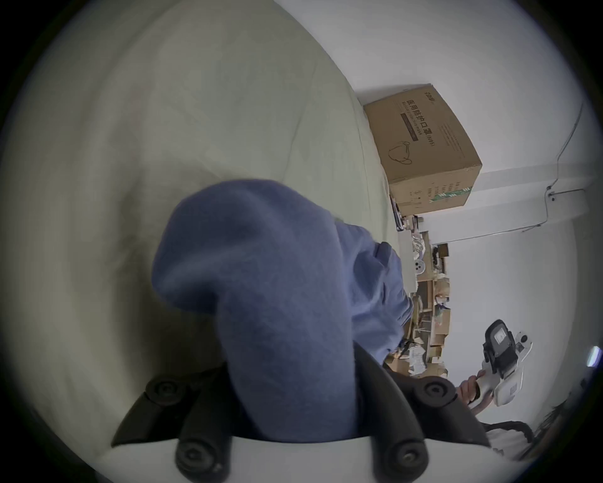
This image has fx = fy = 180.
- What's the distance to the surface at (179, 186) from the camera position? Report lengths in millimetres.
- It's about 81 millimetres away.
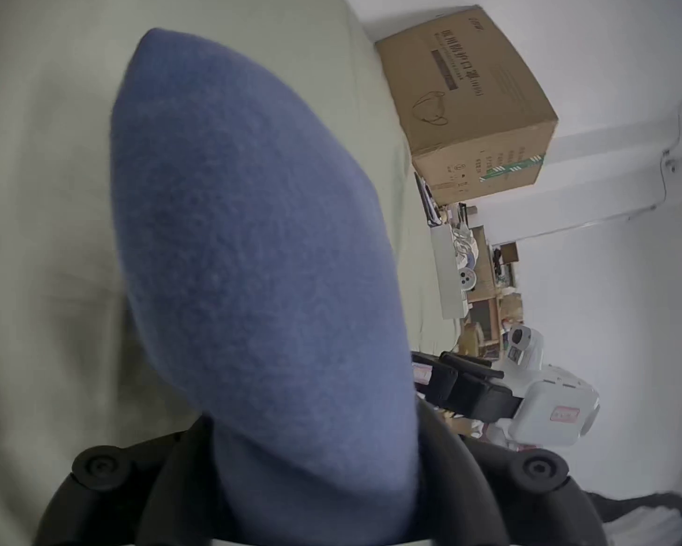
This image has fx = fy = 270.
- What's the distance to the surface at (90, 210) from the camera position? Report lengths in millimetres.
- It's about 68 millimetres away.
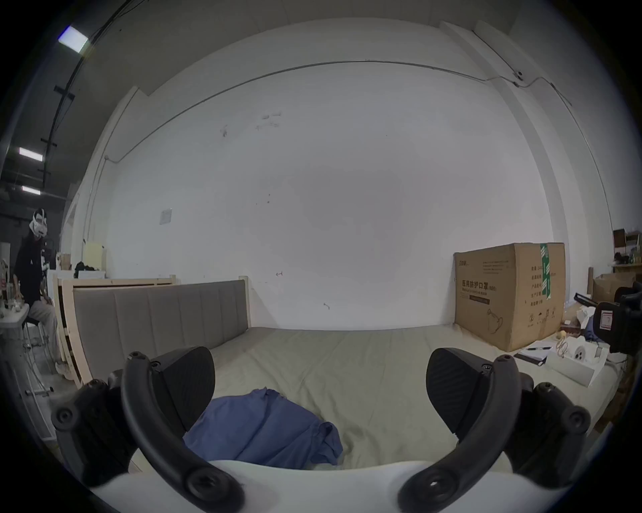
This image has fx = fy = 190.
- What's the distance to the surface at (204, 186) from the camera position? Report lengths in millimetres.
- It's about 1499 millimetres away.
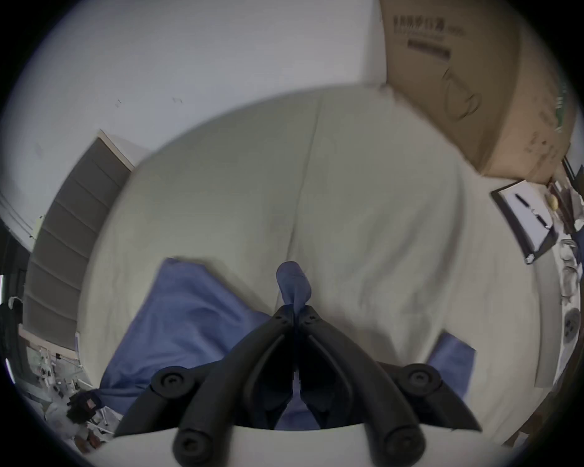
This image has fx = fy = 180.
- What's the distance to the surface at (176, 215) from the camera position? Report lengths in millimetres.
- It's about 347 millimetres away.
